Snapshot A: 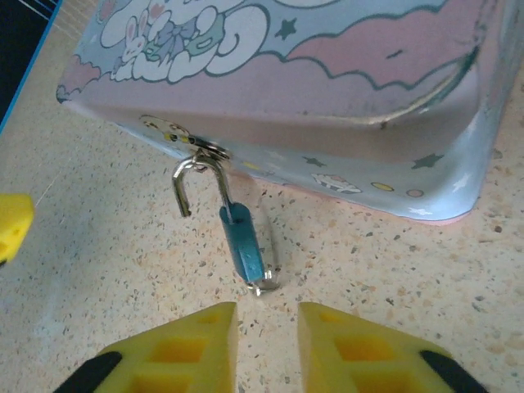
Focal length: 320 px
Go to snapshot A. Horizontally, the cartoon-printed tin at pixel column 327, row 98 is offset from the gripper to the right.
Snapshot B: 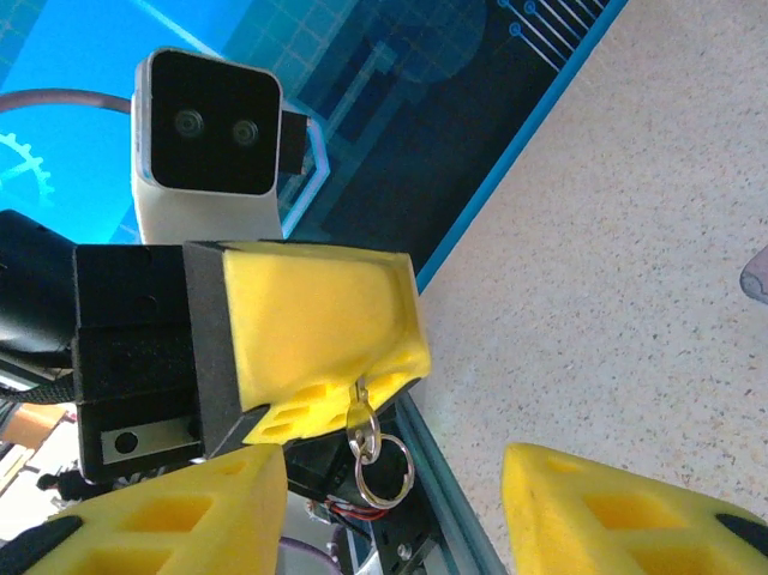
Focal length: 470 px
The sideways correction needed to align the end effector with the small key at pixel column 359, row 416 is 0.3 in left.
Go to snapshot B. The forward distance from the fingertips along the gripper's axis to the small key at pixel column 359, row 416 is 0.6 in.
